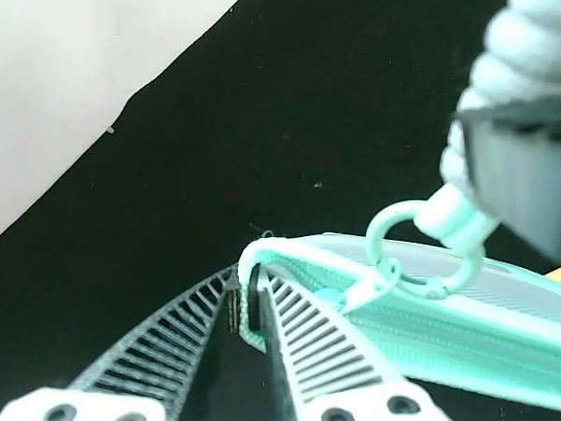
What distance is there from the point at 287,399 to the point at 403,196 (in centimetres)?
24.9

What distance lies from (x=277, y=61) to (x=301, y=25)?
36 mm

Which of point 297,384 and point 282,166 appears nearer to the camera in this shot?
point 297,384

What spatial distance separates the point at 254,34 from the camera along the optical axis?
38.4 cm

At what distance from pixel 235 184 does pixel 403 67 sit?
0.541ft

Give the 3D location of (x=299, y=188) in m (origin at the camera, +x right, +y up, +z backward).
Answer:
(0.015, 0.018, -0.343)

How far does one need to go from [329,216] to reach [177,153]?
16.3 cm

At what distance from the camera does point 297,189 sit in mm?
343

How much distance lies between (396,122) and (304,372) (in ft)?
0.88

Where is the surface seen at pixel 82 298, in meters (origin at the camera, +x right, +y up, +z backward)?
(-0.199, -0.088, -0.427)

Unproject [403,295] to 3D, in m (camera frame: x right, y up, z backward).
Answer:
(0.042, -0.029, -0.142)

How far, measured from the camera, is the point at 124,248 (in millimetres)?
413

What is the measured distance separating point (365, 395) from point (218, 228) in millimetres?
299

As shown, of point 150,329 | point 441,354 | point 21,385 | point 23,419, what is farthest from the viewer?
point 21,385

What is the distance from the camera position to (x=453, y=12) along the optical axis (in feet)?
1.04

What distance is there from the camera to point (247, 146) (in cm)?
36.8

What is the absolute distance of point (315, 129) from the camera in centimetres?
34.5

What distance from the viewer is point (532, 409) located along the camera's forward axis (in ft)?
0.88

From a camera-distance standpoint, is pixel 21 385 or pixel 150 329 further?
pixel 21 385

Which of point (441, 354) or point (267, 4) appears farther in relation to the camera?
point (267, 4)

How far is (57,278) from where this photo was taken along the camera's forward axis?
0.44 m

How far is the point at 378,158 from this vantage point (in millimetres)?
325

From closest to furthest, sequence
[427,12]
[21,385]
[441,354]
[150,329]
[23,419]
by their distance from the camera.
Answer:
[23,419], [150,329], [441,354], [427,12], [21,385]
